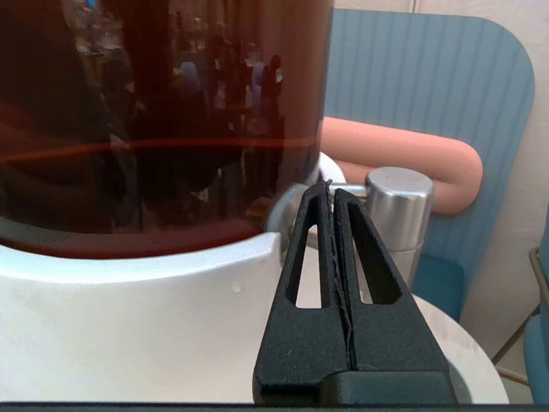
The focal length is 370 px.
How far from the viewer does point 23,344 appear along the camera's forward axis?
142 millimetres

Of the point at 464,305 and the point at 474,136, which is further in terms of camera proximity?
the point at 464,305

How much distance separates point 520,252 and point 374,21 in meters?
0.792

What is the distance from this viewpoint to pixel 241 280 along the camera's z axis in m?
0.137

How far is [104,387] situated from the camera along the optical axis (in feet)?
0.476

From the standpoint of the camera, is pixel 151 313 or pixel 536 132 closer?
pixel 151 313

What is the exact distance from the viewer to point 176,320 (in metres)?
0.133

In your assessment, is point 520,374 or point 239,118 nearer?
point 239,118

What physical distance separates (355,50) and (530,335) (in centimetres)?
92.7

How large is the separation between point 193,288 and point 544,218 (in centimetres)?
117.4

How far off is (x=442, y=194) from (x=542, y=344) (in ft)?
1.486

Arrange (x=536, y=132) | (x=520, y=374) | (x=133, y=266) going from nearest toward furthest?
(x=133, y=266) → (x=536, y=132) → (x=520, y=374)

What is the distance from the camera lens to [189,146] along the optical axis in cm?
13.2

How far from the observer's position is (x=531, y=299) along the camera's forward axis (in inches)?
43.55

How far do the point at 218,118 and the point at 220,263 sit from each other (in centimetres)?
5.1

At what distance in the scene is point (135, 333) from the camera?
0.132 metres

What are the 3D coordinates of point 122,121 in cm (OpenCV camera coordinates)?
(-4.9, -2.7, 12.3)

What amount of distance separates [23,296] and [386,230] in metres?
0.126

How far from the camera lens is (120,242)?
0.137 meters

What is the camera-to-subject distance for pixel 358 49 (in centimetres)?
103.4

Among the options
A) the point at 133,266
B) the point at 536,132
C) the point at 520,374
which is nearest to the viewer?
the point at 133,266

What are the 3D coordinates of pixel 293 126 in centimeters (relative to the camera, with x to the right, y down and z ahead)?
(0.8, -3.3, 15.4)

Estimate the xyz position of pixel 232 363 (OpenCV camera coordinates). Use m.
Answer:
(-0.018, 0.066, 0.156)
